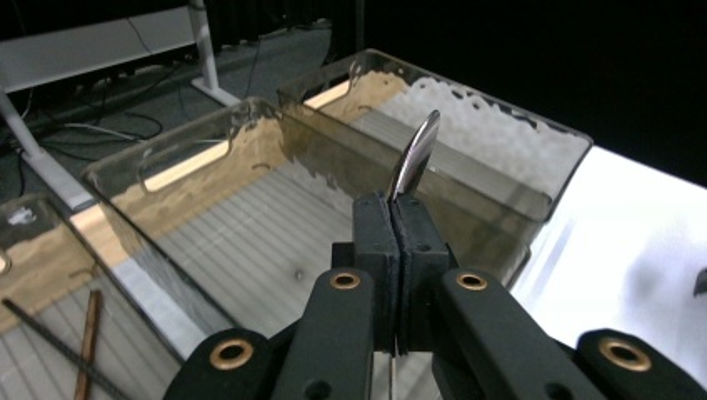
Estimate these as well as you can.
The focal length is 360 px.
Prompt: Distance from the point at column 267, row 295 to the point at column 210, row 129?
1. 148 mm
2. 87 mm
Response: 1

Prompt: Distance from the point at column 642, row 47 to the point at column 54, row 265?
1. 1035 mm
2. 473 mm
Response: 1

Prompt: Distance from the point at column 264, row 50 to the point at column 392, row 169?
1. 5989 mm
2. 1242 mm
3. 3545 mm
4. 2099 mm
Response: 4

Prompt: Depth to the point at column 210, row 129, please.
1. 306 mm
2. 661 mm
Response: 1

Prompt: Okay, how far behind the point at column 392, row 169 does the point at column 642, row 47 sit?
1. 225 mm
2. 484 mm
Response: 2

Prompt: What's the depth of the point at column 264, row 50 in this frame?
1. 2114 mm
2. 3127 mm
Response: 1

